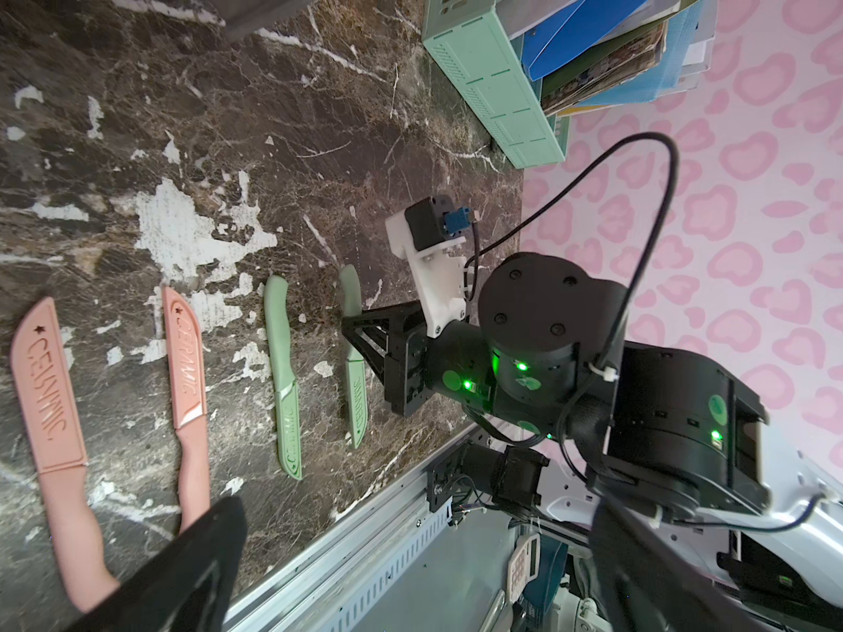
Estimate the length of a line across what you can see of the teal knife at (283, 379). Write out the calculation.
Real span ≈ 16.6 cm
Endpoints: (273, 275), (293, 477)
Span in pixels = √((293 - 273)² + (477 - 275)²) = 203 px
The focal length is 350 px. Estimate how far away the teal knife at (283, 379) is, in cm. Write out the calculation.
Distance from the camera = focal length × real span / span in pixels = 350 × 16.6 / 203 = 28.6 cm
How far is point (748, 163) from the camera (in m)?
0.605
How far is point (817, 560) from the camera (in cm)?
22.5
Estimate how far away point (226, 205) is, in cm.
24.9
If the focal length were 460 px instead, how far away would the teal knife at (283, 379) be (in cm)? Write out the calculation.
Distance from the camera = focal length × real span / span in pixels = 460 × 16.6 / 203 = 37.6 cm
